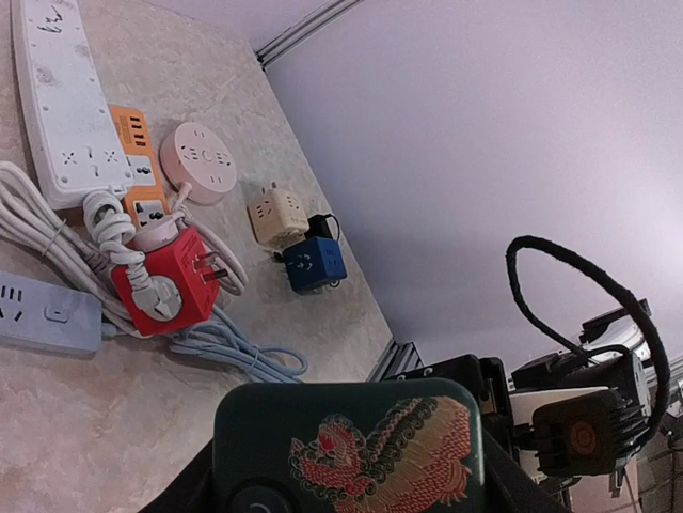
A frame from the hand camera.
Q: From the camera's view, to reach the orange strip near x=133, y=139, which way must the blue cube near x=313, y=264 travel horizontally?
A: left
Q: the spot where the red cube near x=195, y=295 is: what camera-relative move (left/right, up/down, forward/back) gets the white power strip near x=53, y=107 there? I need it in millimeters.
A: right by 132 / down by 150 / forward by 26
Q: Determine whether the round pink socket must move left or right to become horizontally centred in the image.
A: right
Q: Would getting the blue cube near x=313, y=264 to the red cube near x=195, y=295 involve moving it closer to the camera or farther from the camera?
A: closer
